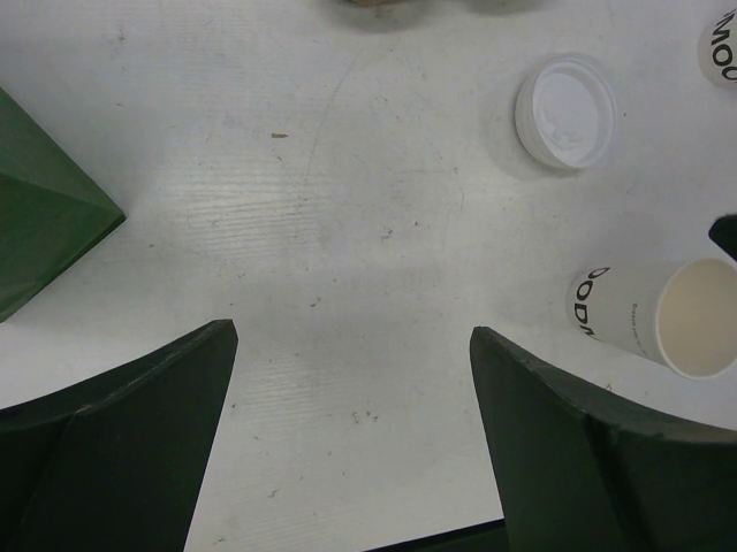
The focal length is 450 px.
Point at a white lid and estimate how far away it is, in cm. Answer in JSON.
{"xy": [567, 104], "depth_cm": 38.3}
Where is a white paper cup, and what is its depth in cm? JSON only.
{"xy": [640, 321], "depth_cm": 31.6}
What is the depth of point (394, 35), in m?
0.36
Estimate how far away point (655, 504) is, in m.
0.06
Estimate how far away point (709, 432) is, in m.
0.07
